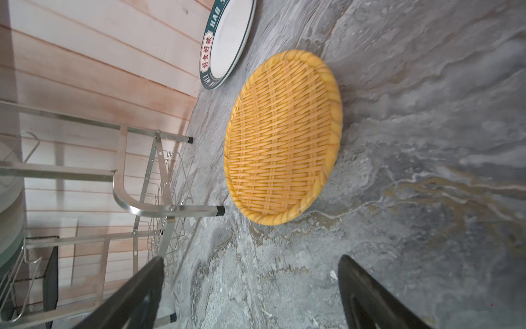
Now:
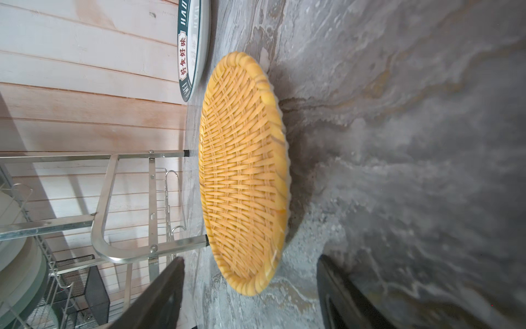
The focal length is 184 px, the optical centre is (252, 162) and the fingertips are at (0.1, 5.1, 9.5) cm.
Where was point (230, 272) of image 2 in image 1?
[263, 215]
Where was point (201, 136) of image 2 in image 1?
[232, 115]
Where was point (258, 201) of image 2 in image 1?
[299, 155]
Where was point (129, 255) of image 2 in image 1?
[150, 208]
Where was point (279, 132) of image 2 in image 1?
[338, 97]
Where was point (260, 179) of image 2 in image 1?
[303, 139]
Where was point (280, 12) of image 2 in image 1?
[329, 32]
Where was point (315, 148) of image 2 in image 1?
[351, 115]
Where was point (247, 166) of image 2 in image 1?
[286, 134]
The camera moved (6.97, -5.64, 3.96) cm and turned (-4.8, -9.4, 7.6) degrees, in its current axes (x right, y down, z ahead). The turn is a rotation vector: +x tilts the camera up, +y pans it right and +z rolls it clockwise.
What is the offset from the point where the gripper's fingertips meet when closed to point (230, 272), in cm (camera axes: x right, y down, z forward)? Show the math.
Same point in image 1: (263, 215)
Lens distortion: small
Corrected for the turn = (263, 215) rotated by (4.8, 9.4, -7.6) degrees = (299, 196)
Shift in y = 196 - 272 = -76 px
Pixels from centre = 196 - 162 = 34 px
Depth = (focal length * move down - pixels from centre * move ahead) / shift = (184 * (-5.64) - 34 * 3.96) / (-76) = (-1037.76 - 134.64) / (-76) = -1172.4 / (-76) = 15.4 cm
Right of the camera: about -1.8 cm
Down from the camera: about 8.6 cm
From the fingertips = (right, down, depth) - fingertips = (-1.8, 8.6, 15.4) - (0.1, 5.1, 9.5) = (-1.9, 3.5, 5.9) cm
If I closed now, would that point be between the fingertips? no
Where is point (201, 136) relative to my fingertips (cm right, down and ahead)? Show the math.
Same point in image 1: (232, 115)
Lens distortion: small
Corrected for the turn = (232, 115) rotated by (4.8, 9.4, -7.6) degrees = (255, 100)
Shift in x = 255 - 201 = 54 px
Pixels from centre = 255 - 252 = 3 px
Depth = (focal length * move right - pixels from centre * move ahead) / shift = (184 * 6.97 - 3 * 3.96) / 54 = (1282.48 - 11.88) / 54 = 1270.6 / 54 = 23.5 cm
Right of the camera: about -6.5 cm
Down from the camera: about -3.1 cm
From the fingertips = (right, down, depth) - fingertips = (-6.5, -3.1, 23.5) - (0.1, 5.1, 9.5) = (-6.6, -8.2, 14.0) cm
If I closed now, would that point be between the fingertips? no
